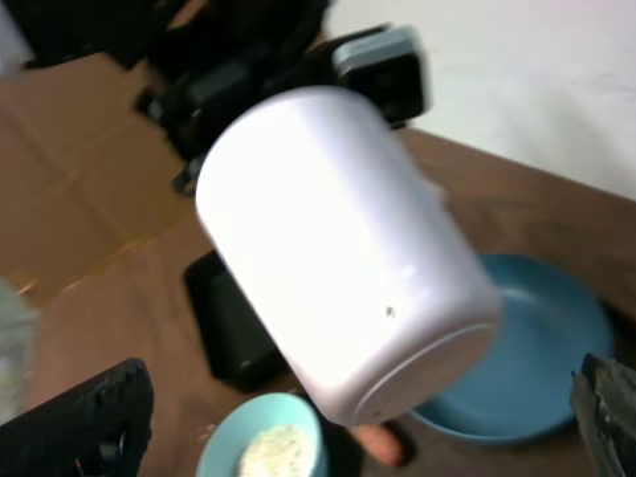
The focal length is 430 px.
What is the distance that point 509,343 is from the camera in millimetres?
411

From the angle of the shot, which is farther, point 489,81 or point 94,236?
point 94,236

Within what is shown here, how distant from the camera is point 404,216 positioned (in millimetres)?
106

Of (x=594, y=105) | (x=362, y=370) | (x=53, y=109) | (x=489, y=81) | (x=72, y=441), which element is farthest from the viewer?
(x=53, y=109)

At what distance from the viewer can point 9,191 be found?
816 millimetres

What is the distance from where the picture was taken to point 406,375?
0.338 ft

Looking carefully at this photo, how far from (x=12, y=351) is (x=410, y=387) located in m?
1.081

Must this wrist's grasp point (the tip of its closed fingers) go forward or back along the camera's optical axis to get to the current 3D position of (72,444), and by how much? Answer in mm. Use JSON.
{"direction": "back", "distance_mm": 19}

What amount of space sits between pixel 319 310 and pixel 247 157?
4.7 centimetres

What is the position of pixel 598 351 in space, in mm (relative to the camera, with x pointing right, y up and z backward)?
(229, -93, -330)

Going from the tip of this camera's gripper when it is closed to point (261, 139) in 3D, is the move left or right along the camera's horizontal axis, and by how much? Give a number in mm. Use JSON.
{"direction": "left", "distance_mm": 23}

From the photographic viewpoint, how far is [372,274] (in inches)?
3.90

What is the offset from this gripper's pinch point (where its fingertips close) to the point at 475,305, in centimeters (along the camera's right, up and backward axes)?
(2.8, 1.9, -0.3)

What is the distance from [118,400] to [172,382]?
0.536m

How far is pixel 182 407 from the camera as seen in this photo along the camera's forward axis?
0.540 metres

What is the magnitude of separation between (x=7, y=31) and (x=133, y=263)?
0.729m

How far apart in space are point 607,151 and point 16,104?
89.7cm

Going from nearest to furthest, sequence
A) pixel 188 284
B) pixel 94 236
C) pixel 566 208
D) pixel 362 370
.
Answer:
pixel 362 370 < pixel 566 208 < pixel 188 284 < pixel 94 236

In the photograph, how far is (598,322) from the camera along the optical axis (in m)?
0.341

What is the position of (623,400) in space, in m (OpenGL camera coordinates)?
(0.055, -0.029, -0.073)

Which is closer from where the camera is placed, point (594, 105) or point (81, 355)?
point (594, 105)

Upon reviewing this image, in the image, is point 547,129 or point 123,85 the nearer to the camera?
point 547,129

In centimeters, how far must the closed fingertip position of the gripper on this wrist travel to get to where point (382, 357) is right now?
1.0

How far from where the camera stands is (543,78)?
0.498m

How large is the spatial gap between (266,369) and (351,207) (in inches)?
16.85

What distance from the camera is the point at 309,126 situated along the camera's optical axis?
0.387 ft

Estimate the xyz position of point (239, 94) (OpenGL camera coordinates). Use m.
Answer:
(-0.035, 0.064, -0.195)
